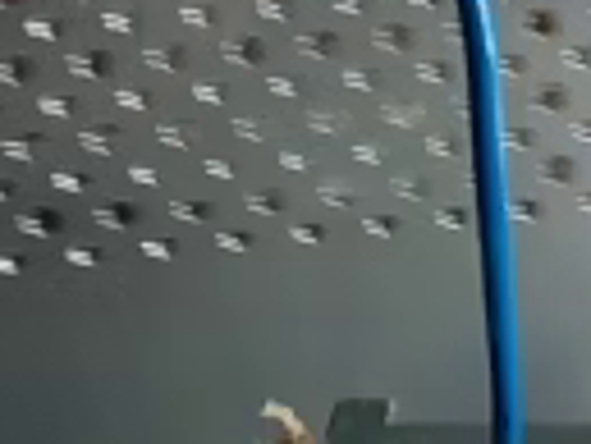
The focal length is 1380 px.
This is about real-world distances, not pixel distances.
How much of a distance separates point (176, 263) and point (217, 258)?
0.011 m

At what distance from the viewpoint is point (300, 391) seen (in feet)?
1.264

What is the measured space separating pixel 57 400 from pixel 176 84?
0.302 feet

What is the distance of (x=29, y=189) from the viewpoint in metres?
0.385

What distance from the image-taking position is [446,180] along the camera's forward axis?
377 mm

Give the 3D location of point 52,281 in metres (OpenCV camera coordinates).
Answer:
(-0.064, 0.016, 0.387)

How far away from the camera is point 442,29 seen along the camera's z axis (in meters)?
0.374

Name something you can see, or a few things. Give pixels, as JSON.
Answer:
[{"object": "blue cable", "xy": [474, 57]}]

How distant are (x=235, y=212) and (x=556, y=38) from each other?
9.9cm

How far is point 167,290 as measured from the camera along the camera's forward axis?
0.385 m

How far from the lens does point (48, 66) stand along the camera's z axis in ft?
1.252

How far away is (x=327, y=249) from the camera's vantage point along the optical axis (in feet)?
1.251

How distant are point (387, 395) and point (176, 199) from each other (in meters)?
0.078

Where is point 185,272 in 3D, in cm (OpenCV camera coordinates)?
(-2.9, 1.4, 38.5)

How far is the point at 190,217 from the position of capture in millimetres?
384
